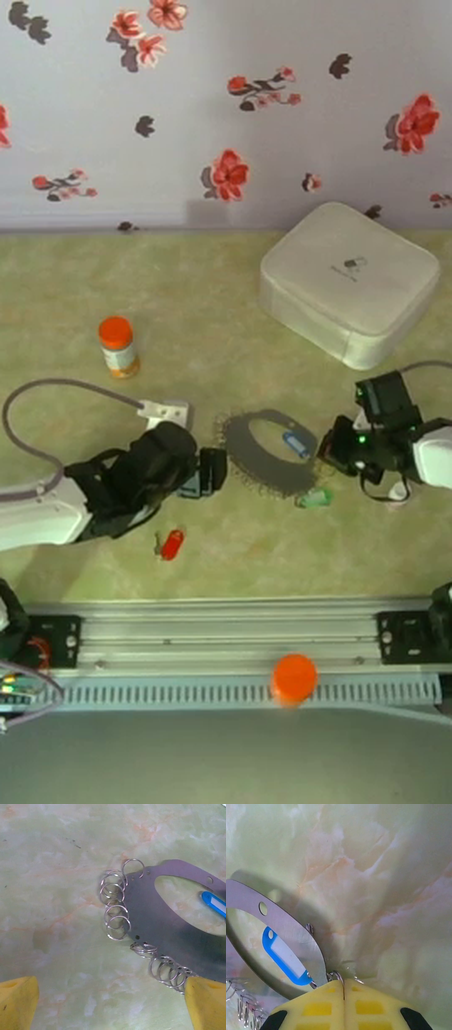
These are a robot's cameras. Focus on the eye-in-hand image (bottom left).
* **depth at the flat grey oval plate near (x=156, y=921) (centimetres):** 18.2
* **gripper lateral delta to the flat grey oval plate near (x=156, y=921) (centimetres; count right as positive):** 4.3
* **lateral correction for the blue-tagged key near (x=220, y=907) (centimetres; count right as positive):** 11.8
